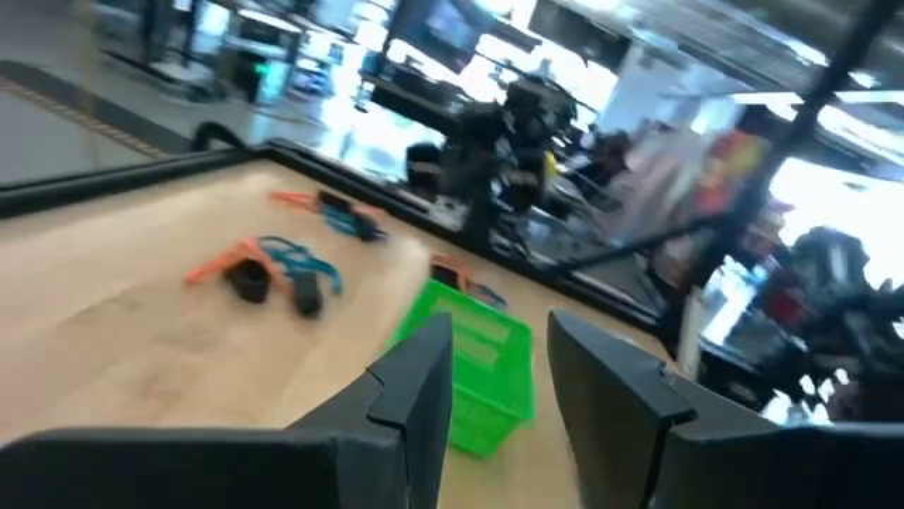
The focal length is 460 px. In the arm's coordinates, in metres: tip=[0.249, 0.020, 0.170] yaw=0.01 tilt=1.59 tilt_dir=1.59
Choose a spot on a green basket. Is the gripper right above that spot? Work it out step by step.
Green basket: pixel (490, 344)
Spot straight below the gripper: below the image
Error right in the image ≈ 0.089 m
Error up in the image ≈ 0.302 m
Image right, in the arm's axes = (cos(yaw), sin(yaw)) = (cos(0.01), sin(0.01)) = (1.000, 0.010)
Image up, in the arm's axes = (-sin(yaw), cos(yaw)) = (-0.010, 1.000)
Move = error right * image right + error up * image up = 0.089 * (1.000, 0.010) + 0.302 * (-0.010, 1.000) = (0.086, 0.303) m
Target = tip + move = (0.249, 0.020) + (0.086, 0.303) = (0.335, 0.323) m
Distance to move = sqrt(0.086^2 + 0.303^2) = 0.315 m
Lined up (within 0.02 m)? 0.315 >= 0.02, so no
